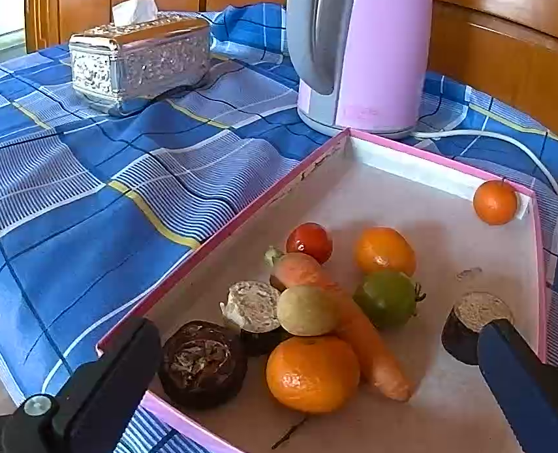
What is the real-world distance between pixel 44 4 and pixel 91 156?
2.230m

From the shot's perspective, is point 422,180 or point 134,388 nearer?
point 134,388

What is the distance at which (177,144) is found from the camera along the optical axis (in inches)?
15.44

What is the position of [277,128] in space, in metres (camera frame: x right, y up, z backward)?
(-0.002, 0.105, -0.423)

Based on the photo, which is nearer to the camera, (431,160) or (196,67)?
(431,160)

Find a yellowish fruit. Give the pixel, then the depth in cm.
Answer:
(305, 311), 17.3 cm

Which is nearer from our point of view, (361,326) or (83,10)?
(361,326)

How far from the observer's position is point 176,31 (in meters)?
0.458

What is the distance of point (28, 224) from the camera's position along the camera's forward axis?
265 mm

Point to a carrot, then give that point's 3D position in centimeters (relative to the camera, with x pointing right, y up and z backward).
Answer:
(361, 331), at (3.8, -5.0, -18.2)

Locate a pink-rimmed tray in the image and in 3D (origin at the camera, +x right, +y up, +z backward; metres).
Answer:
[279,216], at (0.000, 0.007, -0.282)

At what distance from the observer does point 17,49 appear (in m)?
2.883

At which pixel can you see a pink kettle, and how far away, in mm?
(361, 23), 343 mm

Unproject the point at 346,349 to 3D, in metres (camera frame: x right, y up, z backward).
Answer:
(0.029, -0.055, -0.170)

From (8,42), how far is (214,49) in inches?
143.60

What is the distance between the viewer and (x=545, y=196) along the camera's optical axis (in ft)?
1.116

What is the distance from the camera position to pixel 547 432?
6.1 cm

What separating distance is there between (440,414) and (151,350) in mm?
143

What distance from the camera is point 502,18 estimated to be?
0.438 meters

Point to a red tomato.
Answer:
(310, 241)

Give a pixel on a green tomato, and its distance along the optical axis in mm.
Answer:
[387,297], 201 mm

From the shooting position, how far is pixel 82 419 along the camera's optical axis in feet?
0.226

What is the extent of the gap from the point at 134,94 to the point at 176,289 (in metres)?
0.330
